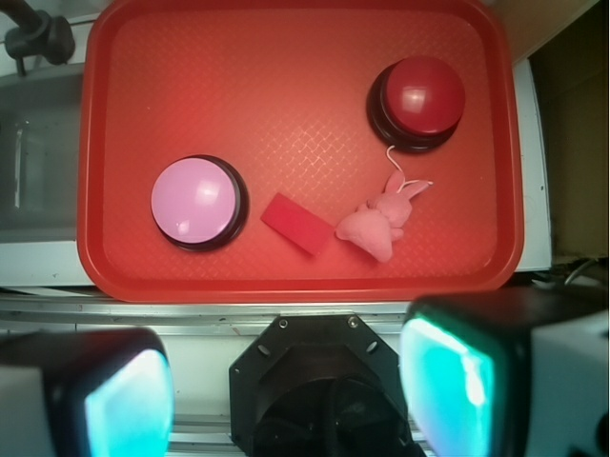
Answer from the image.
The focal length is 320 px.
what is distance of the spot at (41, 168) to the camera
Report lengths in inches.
I'd estimate 11.7 in.
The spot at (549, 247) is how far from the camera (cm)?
The spot at (549, 247) sits about 28.9 cm away.
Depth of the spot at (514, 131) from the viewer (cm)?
I'd estimate 28.6 cm.
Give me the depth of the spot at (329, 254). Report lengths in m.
It's 0.287 m away.
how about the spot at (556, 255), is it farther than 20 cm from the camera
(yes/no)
Yes
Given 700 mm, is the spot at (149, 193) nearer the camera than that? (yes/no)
Yes
